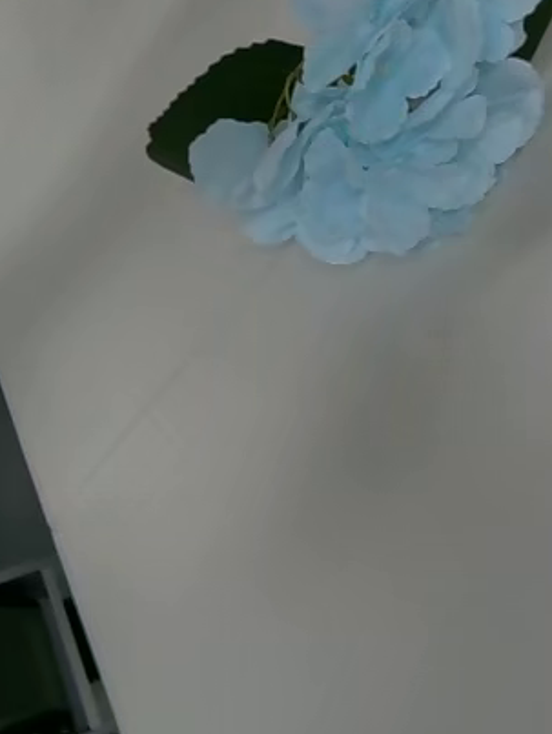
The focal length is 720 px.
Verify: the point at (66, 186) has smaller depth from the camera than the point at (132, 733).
Nope

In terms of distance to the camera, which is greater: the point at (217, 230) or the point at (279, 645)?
The point at (217, 230)

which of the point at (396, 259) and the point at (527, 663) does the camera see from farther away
The point at (396, 259)

